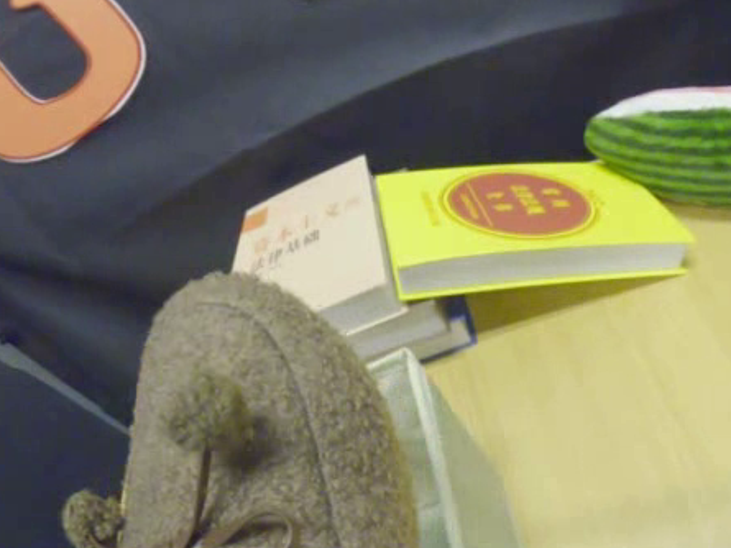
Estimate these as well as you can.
> Tell me the distance from the viewpoint to the spot at pixel <202, 63>. Don't use digits.
Twenty-four inches
> Quick one: depth of the watermelon plush? Don't use digits.
Sixteen inches
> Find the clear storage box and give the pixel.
Not in this picture
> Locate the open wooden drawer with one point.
Not in the image
> Camera-to-yellow book at <529, 227> range? Don't use digits.
Eighteen inches
